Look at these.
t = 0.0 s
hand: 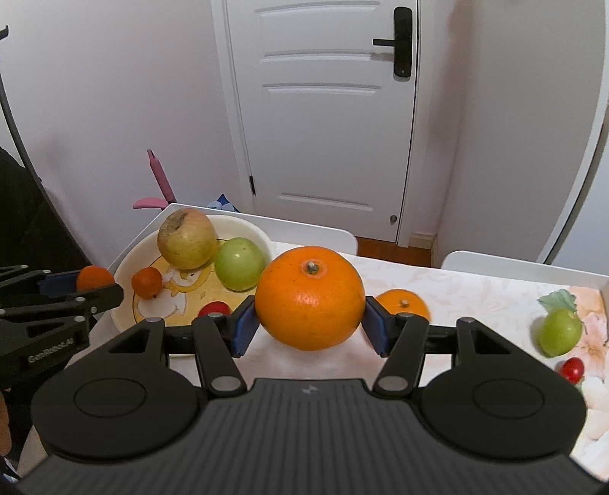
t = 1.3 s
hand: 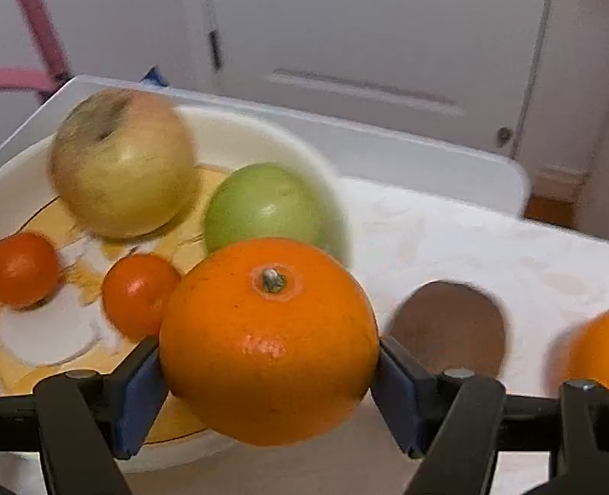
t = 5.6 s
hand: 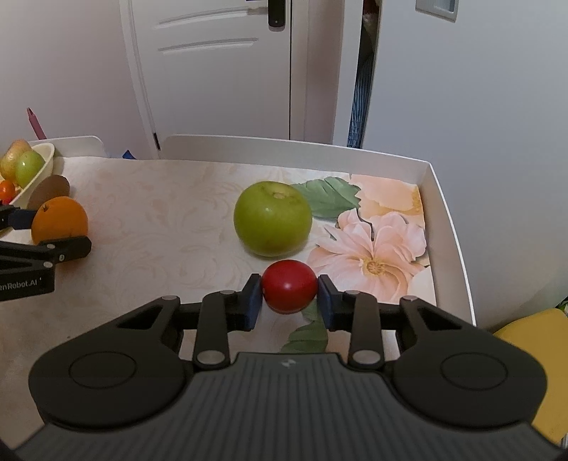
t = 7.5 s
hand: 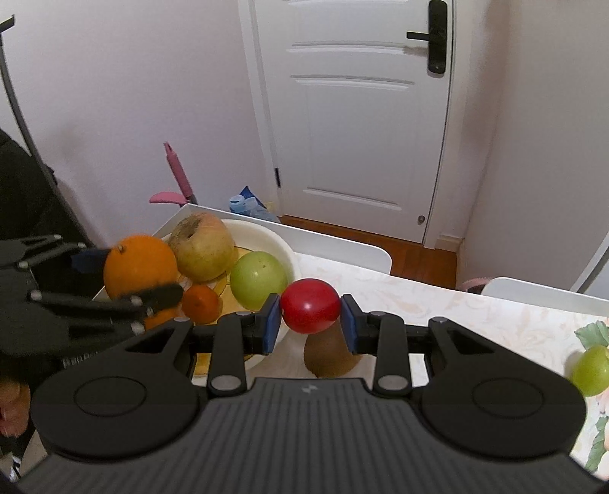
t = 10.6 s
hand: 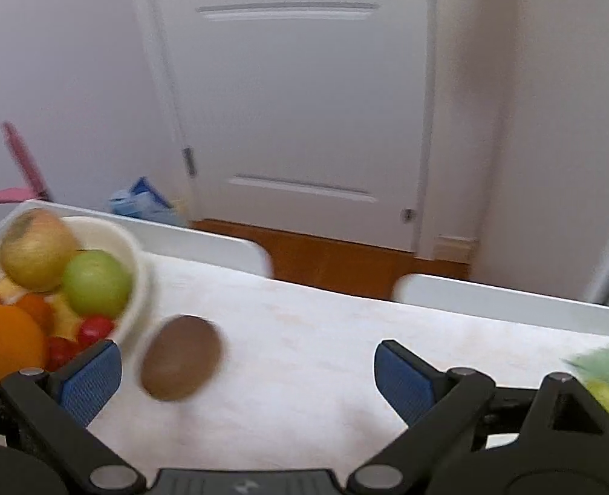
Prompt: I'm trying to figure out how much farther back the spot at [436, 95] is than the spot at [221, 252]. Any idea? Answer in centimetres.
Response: 72.2 cm

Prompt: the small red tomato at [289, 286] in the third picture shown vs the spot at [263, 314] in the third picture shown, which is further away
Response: the spot at [263, 314] in the third picture shown

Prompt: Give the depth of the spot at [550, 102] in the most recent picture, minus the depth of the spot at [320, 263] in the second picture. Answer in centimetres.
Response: 45.2 cm

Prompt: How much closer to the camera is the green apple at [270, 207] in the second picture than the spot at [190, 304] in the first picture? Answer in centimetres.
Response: 6.6 cm

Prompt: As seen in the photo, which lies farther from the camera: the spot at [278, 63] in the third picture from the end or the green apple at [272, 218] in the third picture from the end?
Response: the spot at [278, 63] in the third picture from the end

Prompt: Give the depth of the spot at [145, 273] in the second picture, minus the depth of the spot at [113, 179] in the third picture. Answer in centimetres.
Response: -3.5 cm

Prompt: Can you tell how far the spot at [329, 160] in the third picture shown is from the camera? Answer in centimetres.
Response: 24.3 cm

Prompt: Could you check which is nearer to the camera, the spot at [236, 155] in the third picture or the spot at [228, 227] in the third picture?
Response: the spot at [228, 227] in the third picture

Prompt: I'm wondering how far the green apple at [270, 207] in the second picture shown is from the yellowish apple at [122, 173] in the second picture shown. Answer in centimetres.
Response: 6.7 cm

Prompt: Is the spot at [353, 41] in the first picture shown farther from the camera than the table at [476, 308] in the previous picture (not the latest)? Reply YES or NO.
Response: YES

